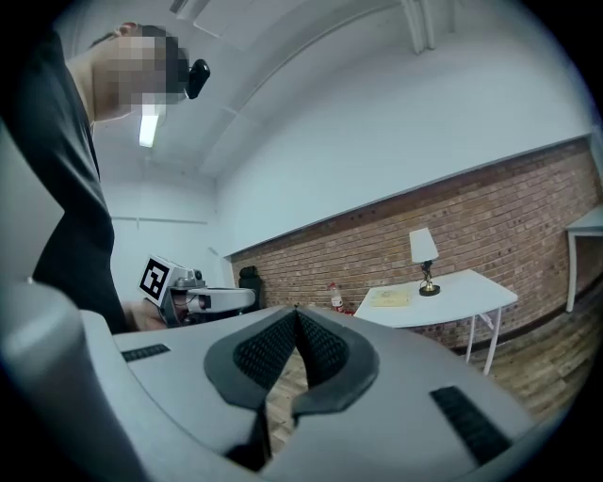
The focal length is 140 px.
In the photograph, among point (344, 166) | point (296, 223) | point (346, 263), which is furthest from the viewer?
point (296, 223)

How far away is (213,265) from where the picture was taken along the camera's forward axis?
2.432 metres

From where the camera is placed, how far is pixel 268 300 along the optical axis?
6.354 feet

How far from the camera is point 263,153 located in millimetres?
1745

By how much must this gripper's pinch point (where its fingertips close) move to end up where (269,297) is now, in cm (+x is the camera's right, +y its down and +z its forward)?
(-44.1, 79.3, 181.4)

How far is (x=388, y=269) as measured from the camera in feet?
3.436

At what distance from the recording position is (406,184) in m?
0.843

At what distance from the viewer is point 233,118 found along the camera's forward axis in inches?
62.77

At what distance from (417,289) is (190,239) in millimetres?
3147

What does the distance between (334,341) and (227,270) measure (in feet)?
9.602

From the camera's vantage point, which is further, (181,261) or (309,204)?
(181,261)

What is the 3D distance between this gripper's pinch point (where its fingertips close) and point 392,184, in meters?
1.137

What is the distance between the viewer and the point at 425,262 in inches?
25.85

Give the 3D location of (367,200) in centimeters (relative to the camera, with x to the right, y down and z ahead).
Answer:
(51.1, -29.8, 101.6)

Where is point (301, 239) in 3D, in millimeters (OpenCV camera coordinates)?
(-4, 10, 1576)

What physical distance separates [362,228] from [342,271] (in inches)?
17.32

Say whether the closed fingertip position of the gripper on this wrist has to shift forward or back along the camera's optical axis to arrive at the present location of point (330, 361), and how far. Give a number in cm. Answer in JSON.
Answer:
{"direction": "back", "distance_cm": 3.7}

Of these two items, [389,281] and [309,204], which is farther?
[309,204]

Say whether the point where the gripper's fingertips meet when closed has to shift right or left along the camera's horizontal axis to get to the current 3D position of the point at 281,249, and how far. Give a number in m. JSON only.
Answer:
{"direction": "left", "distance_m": 0.244}

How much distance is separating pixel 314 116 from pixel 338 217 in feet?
3.813

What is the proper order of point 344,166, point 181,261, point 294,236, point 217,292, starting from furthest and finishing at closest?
1. point 181,261
2. point 294,236
3. point 344,166
4. point 217,292

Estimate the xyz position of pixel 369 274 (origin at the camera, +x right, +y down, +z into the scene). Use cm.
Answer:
(59.0, 30.9, 114.1)

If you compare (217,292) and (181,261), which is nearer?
(217,292)

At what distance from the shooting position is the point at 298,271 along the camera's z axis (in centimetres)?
161.0

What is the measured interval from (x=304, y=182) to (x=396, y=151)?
853 millimetres

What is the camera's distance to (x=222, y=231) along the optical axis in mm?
2457

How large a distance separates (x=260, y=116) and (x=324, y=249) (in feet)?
6.771
